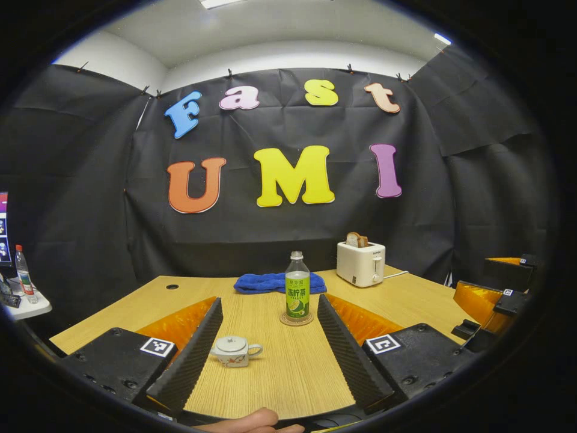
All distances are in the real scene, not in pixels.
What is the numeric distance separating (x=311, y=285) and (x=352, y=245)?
235 millimetres

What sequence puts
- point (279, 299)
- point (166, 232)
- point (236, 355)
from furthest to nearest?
point (166, 232), point (279, 299), point (236, 355)

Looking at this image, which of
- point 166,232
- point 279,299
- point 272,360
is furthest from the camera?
point 166,232

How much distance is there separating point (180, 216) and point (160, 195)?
178 mm

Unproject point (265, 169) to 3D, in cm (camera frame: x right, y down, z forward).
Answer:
(-10.0, -23.6, 82.9)

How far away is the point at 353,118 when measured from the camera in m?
0.846

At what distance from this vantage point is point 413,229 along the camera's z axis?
0.815 meters

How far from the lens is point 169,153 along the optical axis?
84.1 cm

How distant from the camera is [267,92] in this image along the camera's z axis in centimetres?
88.4

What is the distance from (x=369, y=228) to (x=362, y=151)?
41.0cm

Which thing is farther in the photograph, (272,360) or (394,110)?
(394,110)

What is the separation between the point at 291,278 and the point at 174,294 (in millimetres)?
455

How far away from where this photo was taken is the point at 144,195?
0.771m

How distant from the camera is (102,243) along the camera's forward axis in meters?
0.566

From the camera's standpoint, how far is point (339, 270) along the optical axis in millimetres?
734

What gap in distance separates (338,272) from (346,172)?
1.598 ft

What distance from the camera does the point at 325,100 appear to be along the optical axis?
86.8cm

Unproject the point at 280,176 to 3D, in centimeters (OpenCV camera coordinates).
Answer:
(-3.1, -19.9, 82.5)

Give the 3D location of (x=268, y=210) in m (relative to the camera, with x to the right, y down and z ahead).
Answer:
(-0.082, -0.028, 0.807)

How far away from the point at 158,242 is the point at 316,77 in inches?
54.63

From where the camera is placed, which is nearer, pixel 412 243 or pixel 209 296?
pixel 209 296

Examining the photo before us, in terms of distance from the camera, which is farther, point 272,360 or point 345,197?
point 345,197

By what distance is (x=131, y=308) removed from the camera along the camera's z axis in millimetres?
371
